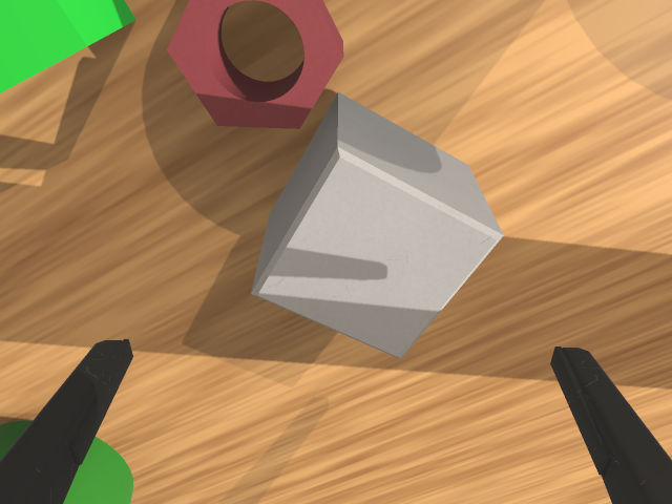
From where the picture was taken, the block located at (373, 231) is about 4 inches away.
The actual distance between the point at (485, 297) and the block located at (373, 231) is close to 3 inches.
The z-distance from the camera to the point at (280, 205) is 6 inches.
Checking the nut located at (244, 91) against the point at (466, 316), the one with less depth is the nut located at (244, 91).
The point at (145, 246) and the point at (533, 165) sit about 4 inches from each other.
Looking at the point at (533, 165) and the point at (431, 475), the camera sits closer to the point at (533, 165).
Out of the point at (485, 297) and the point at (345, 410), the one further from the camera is the point at (345, 410).
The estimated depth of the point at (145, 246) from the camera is 6 inches.
